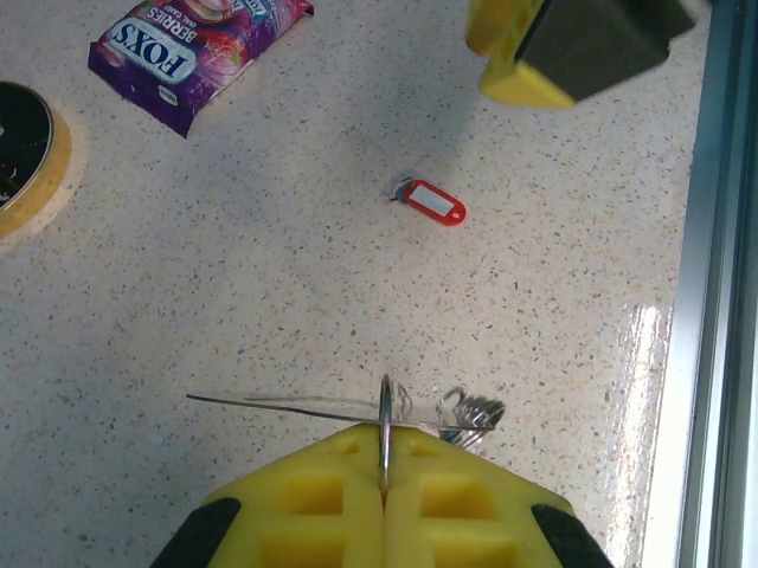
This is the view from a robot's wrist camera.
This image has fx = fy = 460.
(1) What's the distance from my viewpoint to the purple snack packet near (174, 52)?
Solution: 37.5 cm
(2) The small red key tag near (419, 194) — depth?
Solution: 33.0 cm
